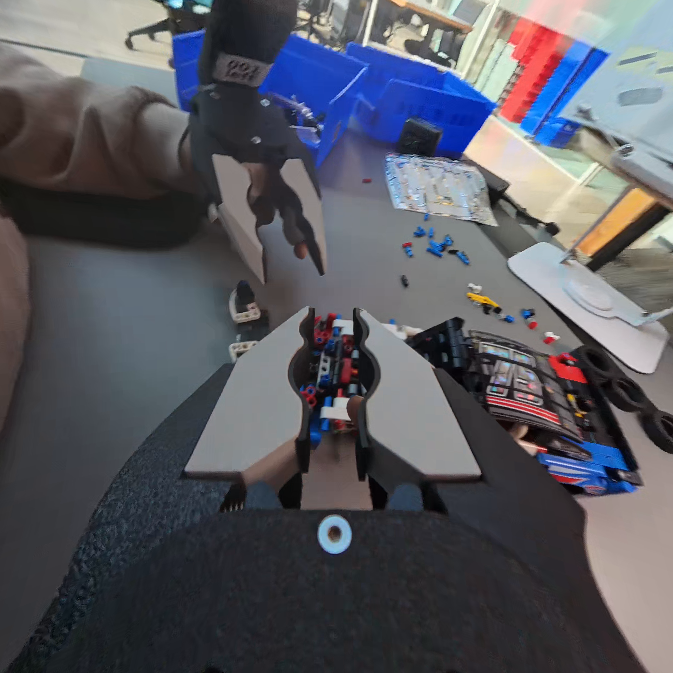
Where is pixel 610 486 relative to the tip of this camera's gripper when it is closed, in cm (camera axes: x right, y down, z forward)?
(19.9, 12.4, 5.3)

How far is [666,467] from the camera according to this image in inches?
11.06

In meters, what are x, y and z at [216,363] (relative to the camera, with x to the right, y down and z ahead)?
(-0.098, 0.022, 0.231)

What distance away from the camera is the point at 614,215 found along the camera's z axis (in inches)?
76.54

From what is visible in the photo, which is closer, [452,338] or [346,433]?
[452,338]

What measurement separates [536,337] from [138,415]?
0.418 m

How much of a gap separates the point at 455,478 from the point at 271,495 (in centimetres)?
4.0

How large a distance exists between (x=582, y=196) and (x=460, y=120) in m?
3.470

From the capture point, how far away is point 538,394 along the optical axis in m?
0.203

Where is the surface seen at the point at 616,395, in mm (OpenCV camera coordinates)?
(306, 64, 309)

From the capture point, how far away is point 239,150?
0.729ft

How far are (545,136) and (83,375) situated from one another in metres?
5.506

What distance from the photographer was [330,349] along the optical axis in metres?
0.226

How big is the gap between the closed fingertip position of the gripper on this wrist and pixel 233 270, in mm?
185

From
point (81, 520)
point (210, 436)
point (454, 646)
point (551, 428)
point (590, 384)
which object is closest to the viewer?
point (454, 646)

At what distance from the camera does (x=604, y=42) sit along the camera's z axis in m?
3.035

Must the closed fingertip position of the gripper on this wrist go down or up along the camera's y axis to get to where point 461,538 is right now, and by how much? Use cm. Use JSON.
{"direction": "down", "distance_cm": 4.9}

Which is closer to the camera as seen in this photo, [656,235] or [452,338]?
[452,338]

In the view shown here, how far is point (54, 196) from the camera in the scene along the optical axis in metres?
0.265

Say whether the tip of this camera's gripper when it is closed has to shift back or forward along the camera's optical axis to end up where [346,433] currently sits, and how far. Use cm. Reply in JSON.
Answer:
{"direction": "forward", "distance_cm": 7.1}

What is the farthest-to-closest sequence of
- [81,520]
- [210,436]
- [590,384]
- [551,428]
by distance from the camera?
[590,384] > [551,428] > [81,520] > [210,436]

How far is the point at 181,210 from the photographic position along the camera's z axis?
0.996ft

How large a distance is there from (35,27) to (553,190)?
4562 mm

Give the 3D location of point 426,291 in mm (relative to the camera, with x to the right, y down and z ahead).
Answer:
(112, -56, 350)

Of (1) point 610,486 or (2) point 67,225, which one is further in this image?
(2) point 67,225

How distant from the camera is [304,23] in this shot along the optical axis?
3.842 meters

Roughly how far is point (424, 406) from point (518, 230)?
57.4cm
